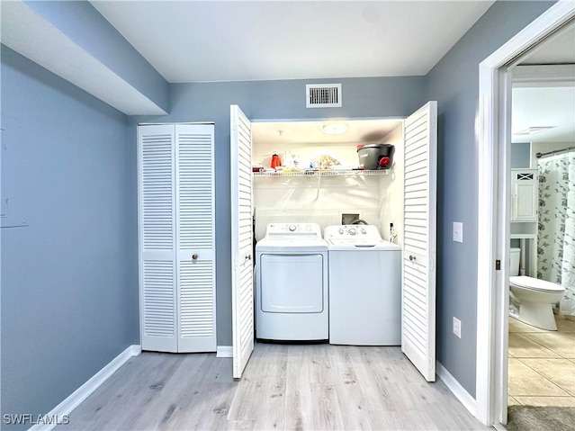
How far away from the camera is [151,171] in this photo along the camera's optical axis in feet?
7.25

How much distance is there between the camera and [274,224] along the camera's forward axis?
2.79 metres

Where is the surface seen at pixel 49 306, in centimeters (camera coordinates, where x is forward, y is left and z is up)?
(147, 141, -54)

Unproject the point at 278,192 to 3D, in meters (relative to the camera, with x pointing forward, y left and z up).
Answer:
(2.99, 0.11, 0.28)

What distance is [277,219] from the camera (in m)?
2.99

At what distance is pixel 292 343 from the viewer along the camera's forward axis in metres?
2.38

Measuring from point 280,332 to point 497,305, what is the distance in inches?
65.8

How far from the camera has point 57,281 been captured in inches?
60.1

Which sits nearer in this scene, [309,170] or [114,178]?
[114,178]

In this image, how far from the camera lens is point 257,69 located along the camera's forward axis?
6.70ft

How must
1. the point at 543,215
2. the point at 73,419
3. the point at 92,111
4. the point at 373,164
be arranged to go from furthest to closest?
the point at 543,215 → the point at 373,164 → the point at 92,111 → the point at 73,419

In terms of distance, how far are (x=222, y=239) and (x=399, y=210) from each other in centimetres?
170

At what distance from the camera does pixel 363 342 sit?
2297mm

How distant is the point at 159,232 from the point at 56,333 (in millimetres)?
943

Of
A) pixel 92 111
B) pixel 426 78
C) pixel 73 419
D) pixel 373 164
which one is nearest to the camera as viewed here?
pixel 73 419

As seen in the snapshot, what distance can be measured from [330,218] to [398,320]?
4.15 feet

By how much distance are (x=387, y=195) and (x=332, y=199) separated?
2.00 ft

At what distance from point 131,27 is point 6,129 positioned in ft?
2.98

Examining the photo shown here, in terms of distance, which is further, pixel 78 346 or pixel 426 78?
pixel 426 78

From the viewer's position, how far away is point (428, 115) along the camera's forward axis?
69.4 inches

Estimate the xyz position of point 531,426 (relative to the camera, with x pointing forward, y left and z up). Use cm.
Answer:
(144, -142, -123)

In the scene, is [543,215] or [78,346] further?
[543,215]

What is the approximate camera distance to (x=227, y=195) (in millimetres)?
2212
